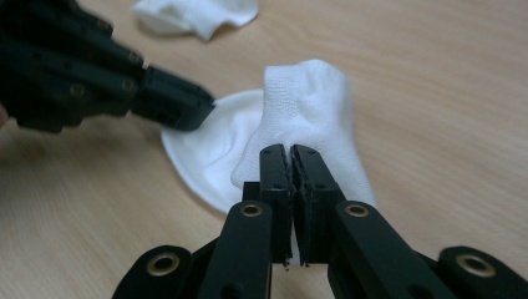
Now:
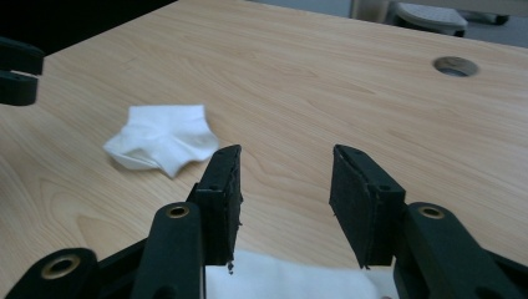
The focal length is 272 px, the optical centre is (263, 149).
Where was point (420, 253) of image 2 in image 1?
on the gripper
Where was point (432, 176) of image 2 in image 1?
[514, 43]
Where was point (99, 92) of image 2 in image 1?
out of view
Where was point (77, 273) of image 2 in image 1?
on the gripper
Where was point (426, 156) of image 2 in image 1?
[508, 23]
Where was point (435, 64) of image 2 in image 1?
out of view
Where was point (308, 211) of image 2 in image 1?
[360, 73]
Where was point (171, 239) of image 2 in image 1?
on the gripper
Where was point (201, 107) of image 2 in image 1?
out of view
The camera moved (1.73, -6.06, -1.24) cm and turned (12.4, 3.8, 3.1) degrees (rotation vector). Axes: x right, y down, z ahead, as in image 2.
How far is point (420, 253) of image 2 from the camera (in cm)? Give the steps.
Same point in image 1: it moves with the camera, so can't triangulate
Estimated depth ≈ 5.9 cm
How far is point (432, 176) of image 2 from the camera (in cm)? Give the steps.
Same point in image 1: (514, 43)
Lens distortion: small
Corrected for the turn = (514, 43) rotated by (-12.4, -3.8, -3.1) degrees = (465, 99)
Parallax in y = 99 − 176 = -77 px
Pixels from centre = 99 − 149 = -50 px
Depth = (focal length × move down − pixels from centre × move ahead) ÷ parallax = (272 × (-6.06) − (-50) × (-1.24)) ÷ (-77) = (-1648.32 − 62) ÷ (-77) = -1710.32 ÷ (-77) = 22.2 cm
